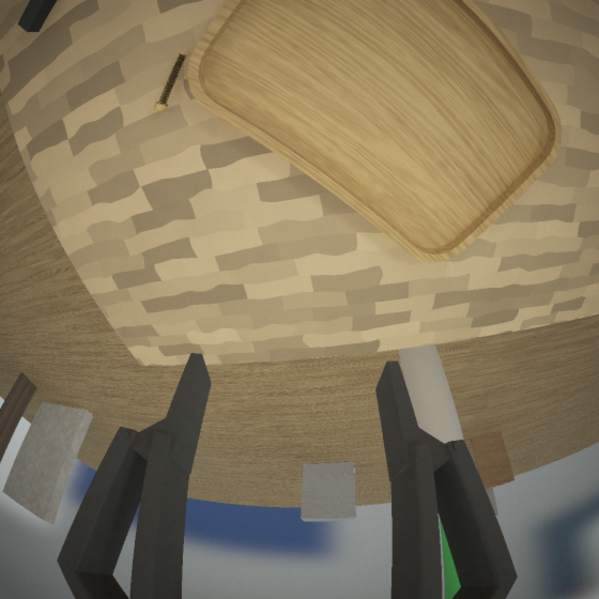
> Is the spot at pixel column 269, row 359 less than 5in away from where the picture was taken? Answer yes or no.
no
> Compare the depth of the spot at pixel column 47, row 228 and the tray near column 385, row 108; which is closer to the camera?
tray near column 385, row 108
> What depth would a depth sensor at the camera report for the bolt near column 169, row 85, in inches? Digits only.
5.7
> camera to the spot at pixel column 526, row 423 distance pls
(in inches) Digits only.
72.9
> Let me know the depth of the spot at pixel column 138, row 286. (in inches) Digits only.
10.2
> The spot at pixel column 489, row 449 is how far from the camera, in inches? Digits only.
71.2
> Give me the depth of the spot at pixel column 164, row 336. (in inches) Digits only.
11.9
> How far do you reckon the bolt near column 169, row 85 is from the tray near column 385, row 108, in inches? Digits only.
5.4
